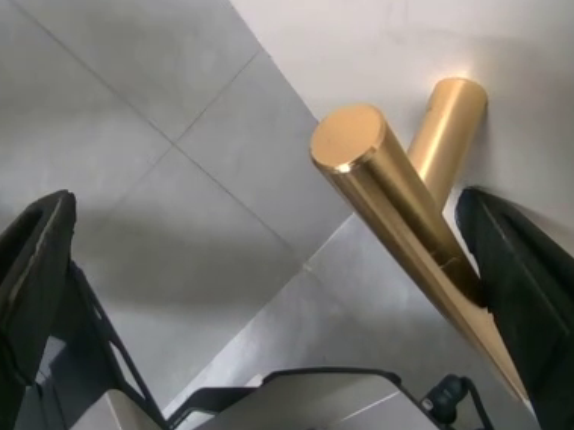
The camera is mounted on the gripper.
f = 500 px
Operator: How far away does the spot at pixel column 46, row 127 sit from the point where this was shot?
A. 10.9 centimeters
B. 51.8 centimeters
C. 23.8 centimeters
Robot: B.
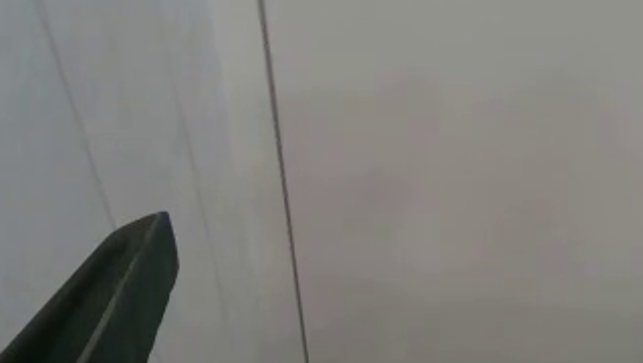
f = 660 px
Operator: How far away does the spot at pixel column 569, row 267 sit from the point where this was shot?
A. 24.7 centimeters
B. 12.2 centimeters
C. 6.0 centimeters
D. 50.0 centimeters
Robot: D.
